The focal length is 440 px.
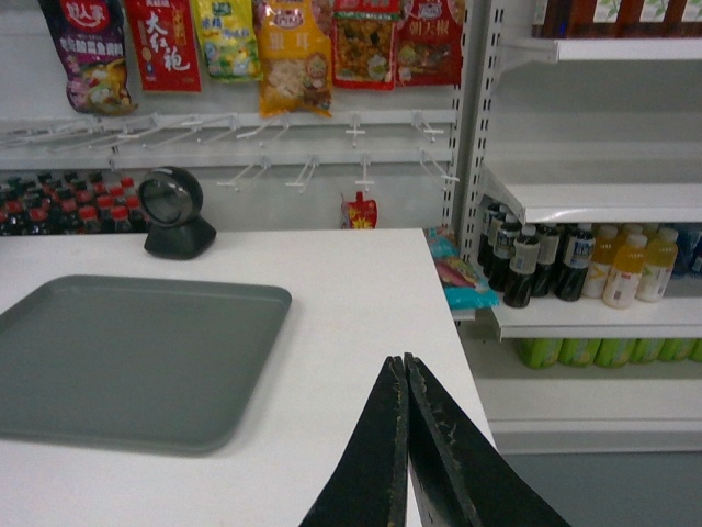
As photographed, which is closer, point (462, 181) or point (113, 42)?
point (113, 42)

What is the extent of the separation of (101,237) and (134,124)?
449mm

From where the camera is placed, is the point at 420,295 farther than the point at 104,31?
No

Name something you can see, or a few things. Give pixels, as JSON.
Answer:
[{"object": "white shelf", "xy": [592, 198]}, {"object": "checkout", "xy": [362, 298]}, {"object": "silver tray", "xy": [133, 356]}]

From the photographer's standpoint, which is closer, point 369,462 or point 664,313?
point 369,462

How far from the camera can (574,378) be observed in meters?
1.204

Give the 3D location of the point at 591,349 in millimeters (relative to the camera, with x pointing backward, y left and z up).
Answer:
(-1188, -632, -211)

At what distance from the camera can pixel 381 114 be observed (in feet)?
3.513

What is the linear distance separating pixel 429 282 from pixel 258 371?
276 mm

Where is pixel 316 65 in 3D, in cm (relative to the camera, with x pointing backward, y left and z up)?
(-97.1, 9.5, 46.0)

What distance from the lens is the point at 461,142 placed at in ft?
3.729

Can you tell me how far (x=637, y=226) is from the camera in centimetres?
102.2

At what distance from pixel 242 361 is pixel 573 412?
96.7 cm

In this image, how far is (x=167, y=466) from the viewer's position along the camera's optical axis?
1.201 feet

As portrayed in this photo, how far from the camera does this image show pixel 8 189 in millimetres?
1023

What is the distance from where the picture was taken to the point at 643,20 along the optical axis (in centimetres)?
81.8

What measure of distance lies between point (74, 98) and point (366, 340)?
3.148 ft

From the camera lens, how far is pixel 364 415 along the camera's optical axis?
0.079 meters
